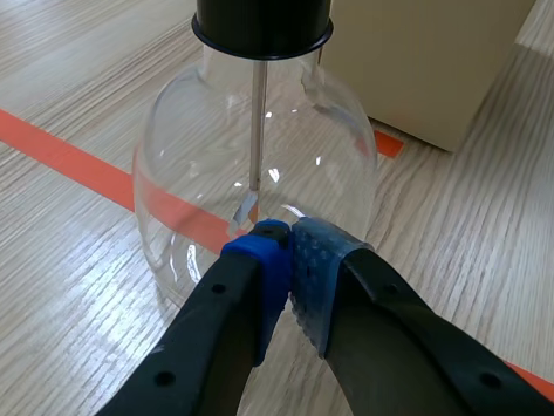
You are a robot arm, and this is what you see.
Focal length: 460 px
The depth at the point at (355, 88) is 28.1 centimeters.
Straight-line distance, the point at (274, 386) to the point at (471, 220): 13.7 centimeters.
Between the point at (127, 95) and the point at (471, 220), the one lying at greater depth is the point at (127, 95).
